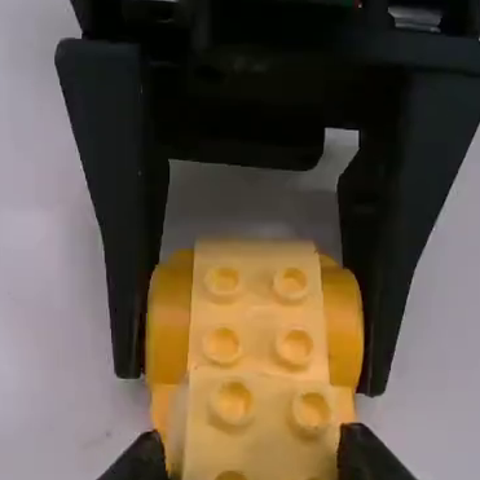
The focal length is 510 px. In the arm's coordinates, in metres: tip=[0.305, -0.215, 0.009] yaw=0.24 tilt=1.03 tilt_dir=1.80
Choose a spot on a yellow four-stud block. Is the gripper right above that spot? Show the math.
Yellow four-stud block: pixel (269, 463)
Spot straight below the gripper: (254, 454)
Gap right in the picture: about 0.002 m
Gap up in the picture: about -0.003 m
Picture right, in the arm's axes = (cos(yaw), sin(yaw)) = (cos(0.24), sin(0.24)) = (0.971, 0.238)
Picture up, in the arm's axes = (-sin(yaw), cos(yaw)) = (-0.238, 0.971)
Move = gap right * picture right + gap up * picture up = 0.002 * (0.971, 0.238) + (-0.003) * (-0.238, 0.971) = (0.003, -0.002) m
Goal = tip + move = (0.305, -0.215) + (0.003, -0.002) = (0.308, -0.217) m
Length of the move = sqrt(0.003^2 + (-0.002)^2) = 0.004 m
Lined up (within 0.02 m)? 0.004 < 0.02, so yes
